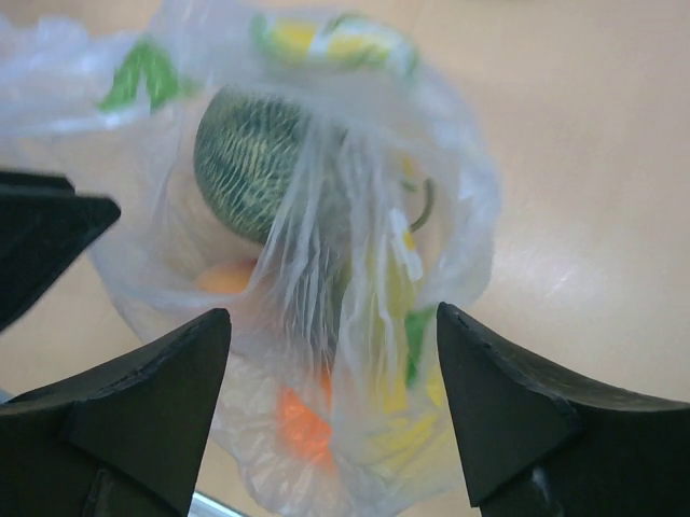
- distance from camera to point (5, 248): 17.6cm.
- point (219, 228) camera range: 36.1cm.
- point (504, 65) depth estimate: 33.6cm.
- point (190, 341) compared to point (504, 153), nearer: Point (190, 341).
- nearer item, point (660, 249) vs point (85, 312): Point (660, 249).
